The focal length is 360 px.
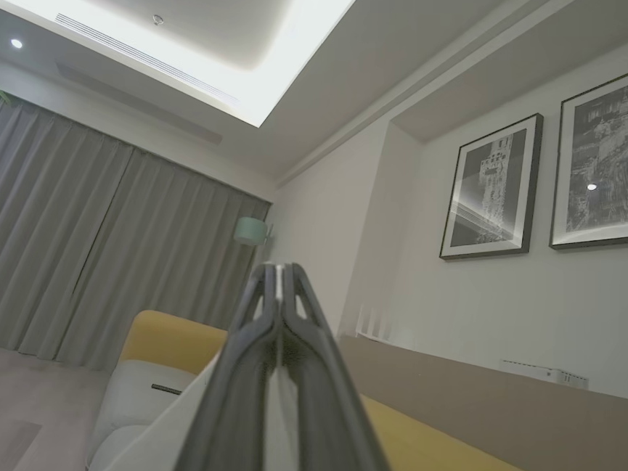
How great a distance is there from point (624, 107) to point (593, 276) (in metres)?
0.596

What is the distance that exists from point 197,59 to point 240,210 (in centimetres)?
158.6

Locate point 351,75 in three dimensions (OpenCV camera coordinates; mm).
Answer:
(226, -1002, 2267)

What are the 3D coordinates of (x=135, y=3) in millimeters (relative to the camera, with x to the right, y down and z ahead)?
(-1237, -1618, 2330)

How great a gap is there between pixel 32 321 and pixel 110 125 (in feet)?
6.413

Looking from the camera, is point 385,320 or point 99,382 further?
point 99,382

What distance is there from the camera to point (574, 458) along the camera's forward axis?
0.804m

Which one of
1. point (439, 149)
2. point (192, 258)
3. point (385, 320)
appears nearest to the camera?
point (385, 320)

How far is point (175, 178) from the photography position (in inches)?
139.47

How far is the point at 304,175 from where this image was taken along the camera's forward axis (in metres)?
3.278

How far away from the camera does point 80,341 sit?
2918mm

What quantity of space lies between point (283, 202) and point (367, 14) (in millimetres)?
1992

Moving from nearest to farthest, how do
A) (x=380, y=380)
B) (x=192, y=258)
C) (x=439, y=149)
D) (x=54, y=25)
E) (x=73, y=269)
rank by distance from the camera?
(x=380, y=380), (x=439, y=149), (x=54, y=25), (x=73, y=269), (x=192, y=258)

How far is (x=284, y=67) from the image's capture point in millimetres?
2544

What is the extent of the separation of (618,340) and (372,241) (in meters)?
1.124

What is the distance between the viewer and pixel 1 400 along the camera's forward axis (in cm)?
169.7

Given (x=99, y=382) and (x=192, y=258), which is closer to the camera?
(x=99, y=382)

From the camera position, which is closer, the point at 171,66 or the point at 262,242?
the point at 171,66

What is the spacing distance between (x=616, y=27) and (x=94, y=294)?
3.755 meters

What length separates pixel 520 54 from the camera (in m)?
1.587

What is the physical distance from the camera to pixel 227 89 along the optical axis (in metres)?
2.935

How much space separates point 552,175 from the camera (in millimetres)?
1444

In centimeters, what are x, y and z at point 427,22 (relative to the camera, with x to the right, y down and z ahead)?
(55.9, -105.7, 181.4)
